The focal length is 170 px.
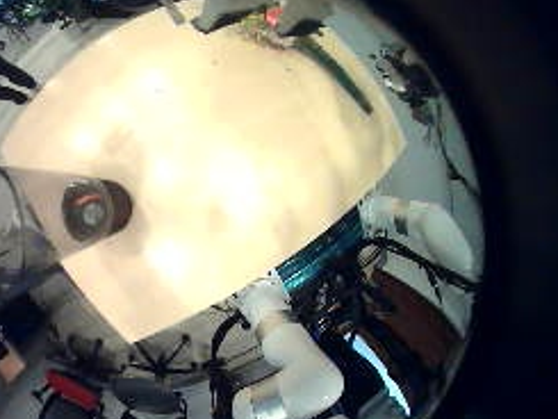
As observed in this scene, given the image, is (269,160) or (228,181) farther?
(269,160)

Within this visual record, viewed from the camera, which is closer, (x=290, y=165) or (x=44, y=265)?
(x=44, y=265)

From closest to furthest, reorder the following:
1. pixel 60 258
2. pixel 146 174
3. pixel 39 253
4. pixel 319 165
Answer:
pixel 39 253 < pixel 60 258 < pixel 146 174 < pixel 319 165

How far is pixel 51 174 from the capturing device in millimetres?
67

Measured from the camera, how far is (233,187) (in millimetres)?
347

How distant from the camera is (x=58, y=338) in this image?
30.3cm

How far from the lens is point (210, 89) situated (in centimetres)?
32.0

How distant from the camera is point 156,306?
0.907ft

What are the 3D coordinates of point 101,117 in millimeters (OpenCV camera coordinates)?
(-324, -232, 210)

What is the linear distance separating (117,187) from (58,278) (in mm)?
1439

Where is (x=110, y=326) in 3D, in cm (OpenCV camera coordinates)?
(-120.2, 94.6, 65.9)

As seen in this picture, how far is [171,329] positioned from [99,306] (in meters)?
1.064

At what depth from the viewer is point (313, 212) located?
0.437m

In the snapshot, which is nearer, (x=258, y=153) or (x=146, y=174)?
(x=146, y=174)

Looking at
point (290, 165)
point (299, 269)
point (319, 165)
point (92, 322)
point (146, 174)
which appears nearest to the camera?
point (146, 174)

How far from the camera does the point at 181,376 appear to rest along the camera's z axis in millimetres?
948

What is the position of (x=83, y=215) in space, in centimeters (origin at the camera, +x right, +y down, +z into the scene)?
(-20.9, -0.6, 10.4)

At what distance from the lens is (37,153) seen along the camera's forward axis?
0.117m

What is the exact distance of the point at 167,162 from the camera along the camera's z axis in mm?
284

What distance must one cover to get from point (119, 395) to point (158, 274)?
1109 millimetres

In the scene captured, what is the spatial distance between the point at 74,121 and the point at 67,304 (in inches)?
61.53

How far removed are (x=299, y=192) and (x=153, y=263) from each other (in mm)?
359

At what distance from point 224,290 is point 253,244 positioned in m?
0.125
